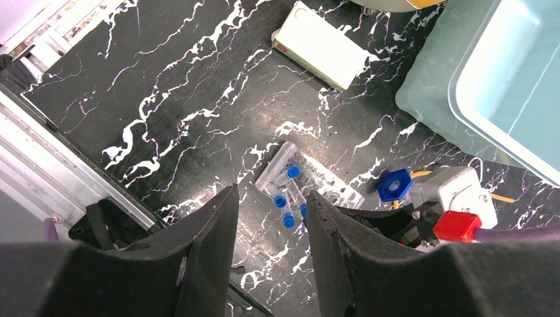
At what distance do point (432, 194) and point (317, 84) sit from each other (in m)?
0.256

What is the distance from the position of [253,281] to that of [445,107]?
0.341 metres

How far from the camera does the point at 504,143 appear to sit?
0.965 feet

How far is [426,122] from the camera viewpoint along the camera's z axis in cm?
41.2

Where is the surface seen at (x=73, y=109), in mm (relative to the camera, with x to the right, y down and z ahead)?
(-245, -63, 344)

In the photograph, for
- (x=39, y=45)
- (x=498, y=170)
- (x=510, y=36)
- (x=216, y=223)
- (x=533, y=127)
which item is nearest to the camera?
(x=216, y=223)

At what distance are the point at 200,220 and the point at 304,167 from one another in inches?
12.11

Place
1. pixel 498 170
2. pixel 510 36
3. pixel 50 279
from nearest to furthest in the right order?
pixel 50 279, pixel 510 36, pixel 498 170

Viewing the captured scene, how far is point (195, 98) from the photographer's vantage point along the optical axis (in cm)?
37.0

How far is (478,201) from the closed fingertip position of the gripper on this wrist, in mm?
137

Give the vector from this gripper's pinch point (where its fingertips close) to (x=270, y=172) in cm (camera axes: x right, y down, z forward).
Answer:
(-0.4, -0.3, 23.9)

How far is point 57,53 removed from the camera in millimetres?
335

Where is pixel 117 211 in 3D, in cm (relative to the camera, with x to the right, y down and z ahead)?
(-20.5, 6.5, 37.0)

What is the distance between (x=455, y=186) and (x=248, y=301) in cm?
34.9

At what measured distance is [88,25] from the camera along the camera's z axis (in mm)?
336

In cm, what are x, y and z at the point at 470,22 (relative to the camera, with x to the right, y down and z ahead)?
(21.6, -15.4, 31.1)

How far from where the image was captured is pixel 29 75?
0.333 metres

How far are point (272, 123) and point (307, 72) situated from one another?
0.085m

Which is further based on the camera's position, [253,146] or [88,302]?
[253,146]

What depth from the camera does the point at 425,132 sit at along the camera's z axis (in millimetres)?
441

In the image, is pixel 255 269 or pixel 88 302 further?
pixel 255 269

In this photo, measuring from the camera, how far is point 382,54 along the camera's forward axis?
41.0 centimetres

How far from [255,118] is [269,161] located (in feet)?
0.203

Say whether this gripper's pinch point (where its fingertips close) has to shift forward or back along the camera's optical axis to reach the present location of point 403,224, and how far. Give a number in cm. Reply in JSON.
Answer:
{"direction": "forward", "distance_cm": 9.1}

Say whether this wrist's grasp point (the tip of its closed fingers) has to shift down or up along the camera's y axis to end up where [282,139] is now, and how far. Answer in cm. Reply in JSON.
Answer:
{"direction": "up", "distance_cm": 4.9}

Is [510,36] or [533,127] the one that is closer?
[533,127]

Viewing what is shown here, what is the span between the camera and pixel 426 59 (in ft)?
1.242
